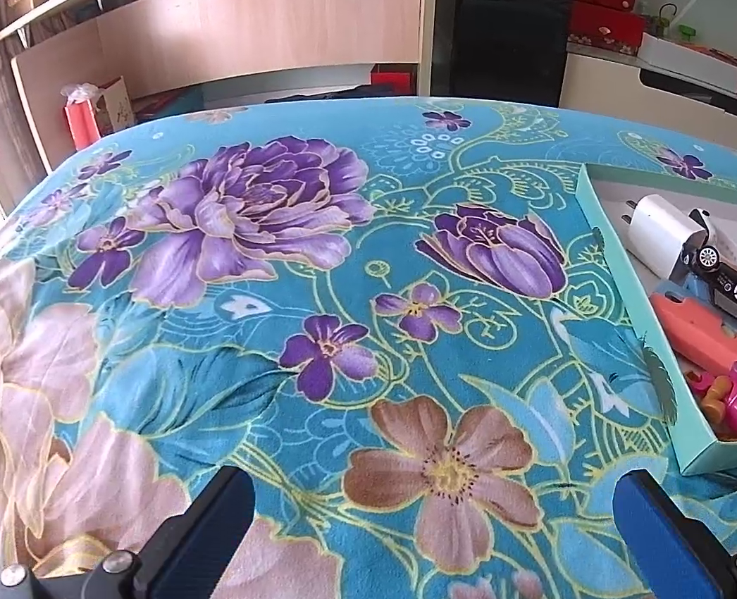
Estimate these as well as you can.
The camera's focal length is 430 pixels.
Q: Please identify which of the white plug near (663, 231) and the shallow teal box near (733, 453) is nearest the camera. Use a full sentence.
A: Between the white plug near (663, 231) and the shallow teal box near (733, 453), the one closer to the camera is the shallow teal box.
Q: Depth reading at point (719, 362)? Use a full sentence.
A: Seen from the camera, point (719, 362) lies at a depth of 16.2 cm.
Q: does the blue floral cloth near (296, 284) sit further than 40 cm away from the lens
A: no
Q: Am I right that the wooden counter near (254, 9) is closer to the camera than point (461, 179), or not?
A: no
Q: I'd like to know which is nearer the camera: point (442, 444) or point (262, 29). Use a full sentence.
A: Of point (262, 29) and point (442, 444), the one nearer the lens is point (442, 444).
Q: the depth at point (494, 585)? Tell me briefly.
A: Point (494, 585) has a depth from the camera of 12.2 cm.
